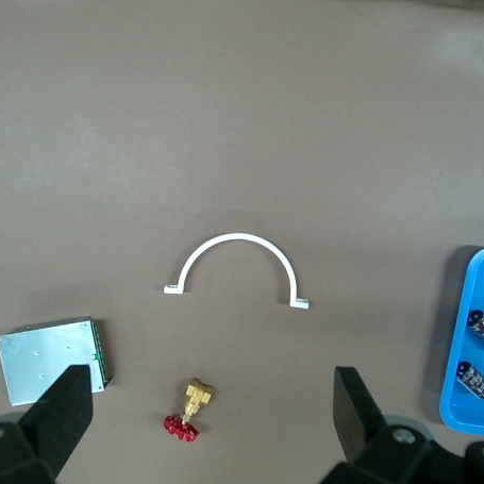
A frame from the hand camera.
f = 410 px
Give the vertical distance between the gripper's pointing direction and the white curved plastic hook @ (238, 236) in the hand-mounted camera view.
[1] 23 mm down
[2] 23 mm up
2
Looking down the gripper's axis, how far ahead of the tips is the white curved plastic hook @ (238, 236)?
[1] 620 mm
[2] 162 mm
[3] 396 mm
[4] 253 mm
3
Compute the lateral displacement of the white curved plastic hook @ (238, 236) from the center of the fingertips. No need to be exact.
10 mm right
